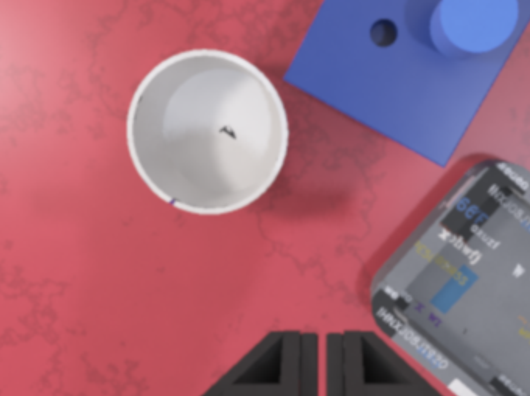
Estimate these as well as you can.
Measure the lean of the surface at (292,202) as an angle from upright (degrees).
90
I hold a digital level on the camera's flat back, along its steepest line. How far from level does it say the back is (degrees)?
10
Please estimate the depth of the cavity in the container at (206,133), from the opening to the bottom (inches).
1
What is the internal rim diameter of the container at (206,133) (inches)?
2
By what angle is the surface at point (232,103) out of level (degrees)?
0
